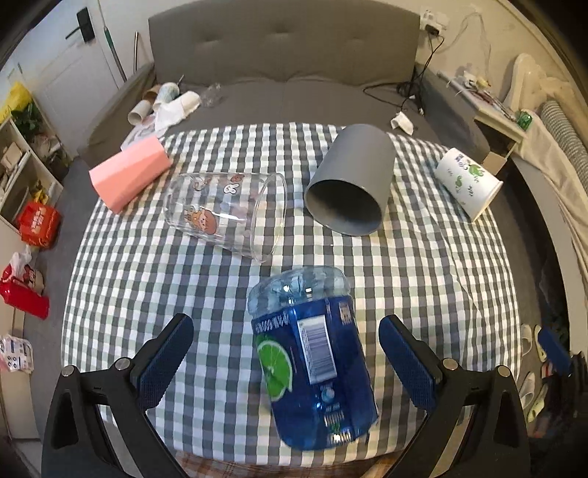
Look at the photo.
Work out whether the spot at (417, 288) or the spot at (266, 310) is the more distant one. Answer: spot at (417, 288)
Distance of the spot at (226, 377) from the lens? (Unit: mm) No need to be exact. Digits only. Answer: 160
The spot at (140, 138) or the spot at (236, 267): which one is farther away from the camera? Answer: spot at (140, 138)
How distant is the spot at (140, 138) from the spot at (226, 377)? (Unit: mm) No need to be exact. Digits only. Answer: 825
